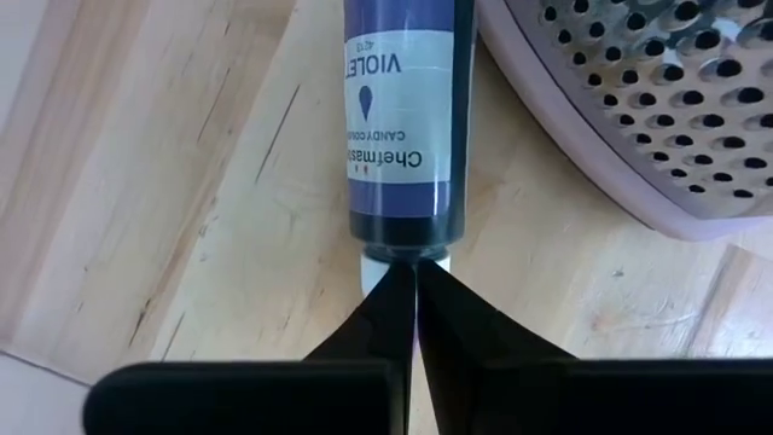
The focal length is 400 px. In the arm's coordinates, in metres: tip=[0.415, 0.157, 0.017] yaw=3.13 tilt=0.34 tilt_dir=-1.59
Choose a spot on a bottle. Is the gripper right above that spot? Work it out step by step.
Bottle: at (408, 46)
Spot straight below the gripper: (414, 266)
Error right in the image ~ -0.006 m
Error up in the image ~ 0.058 m
Image right, in the arm's axes = (cos(yaw), sin(yaw)) = (cos(3.13), sin(3.13)) = (-1.000, 0.012)
Image up, in the arm's axes = (-sin(yaw), cos(yaw)) = (-0.012, -1.000)
Move = error right * image right + error up * image up = -0.006 * (-1.000, 0.012) + 0.058 * (-0.012, -1.000) = (0.005, -0.058) m
Target = tip + move = (0.415, 0.157) + (0.005, -0.058) = (0.420, 0.099) m
Length of the move = sqrt(0.005**2 + (-0.058)**2) = 0.058 m
Lined up (within 0.02 m)? 0.058 >= 0.02, so no
